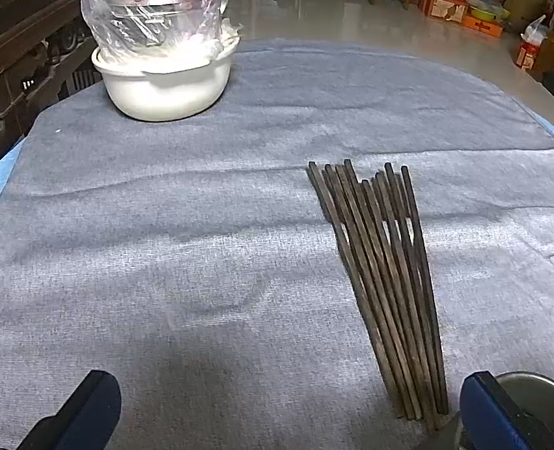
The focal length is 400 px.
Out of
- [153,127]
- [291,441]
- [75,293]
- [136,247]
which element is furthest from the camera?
[153,127]

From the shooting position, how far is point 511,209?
40.4 centimetres

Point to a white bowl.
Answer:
(165, 87)

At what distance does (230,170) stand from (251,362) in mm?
217

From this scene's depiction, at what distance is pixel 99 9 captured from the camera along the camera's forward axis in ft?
1.296

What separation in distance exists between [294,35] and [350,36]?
0.426 meters

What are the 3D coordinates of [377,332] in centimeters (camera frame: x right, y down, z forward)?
(7.6, 8.0, 28.6)

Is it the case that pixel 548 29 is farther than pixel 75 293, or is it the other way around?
pixel 548 29

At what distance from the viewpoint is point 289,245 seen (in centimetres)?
34.5

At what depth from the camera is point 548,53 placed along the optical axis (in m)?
2.500

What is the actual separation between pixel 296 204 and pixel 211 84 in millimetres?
210

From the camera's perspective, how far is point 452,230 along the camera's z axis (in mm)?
372

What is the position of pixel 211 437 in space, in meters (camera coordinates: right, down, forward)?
(-0.042, 0.134, 0.226)

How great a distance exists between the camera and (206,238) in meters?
0.346

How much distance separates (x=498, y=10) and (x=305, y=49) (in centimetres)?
421.6

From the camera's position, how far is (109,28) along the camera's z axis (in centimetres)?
40.1

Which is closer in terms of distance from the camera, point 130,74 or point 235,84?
point 130,74

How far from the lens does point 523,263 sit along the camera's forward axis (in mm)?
349
